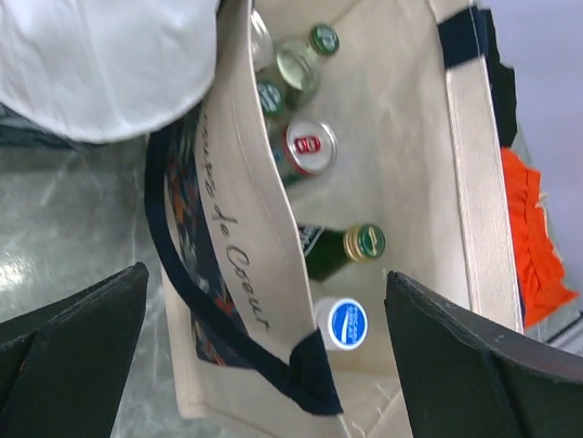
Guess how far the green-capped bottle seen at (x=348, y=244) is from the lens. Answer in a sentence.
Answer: It's roughly 29.7 centimeters from the lens.
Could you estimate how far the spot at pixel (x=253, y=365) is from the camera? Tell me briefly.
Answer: Roughly 21.1 centimeters.
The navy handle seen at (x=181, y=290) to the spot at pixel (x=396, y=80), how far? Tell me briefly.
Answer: Approximately 23.1 centimeters.
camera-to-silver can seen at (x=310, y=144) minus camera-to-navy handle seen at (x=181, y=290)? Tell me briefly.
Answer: 8.8 centimeters farther.
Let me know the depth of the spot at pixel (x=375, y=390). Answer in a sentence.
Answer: I'd say 25.7 centimeters.
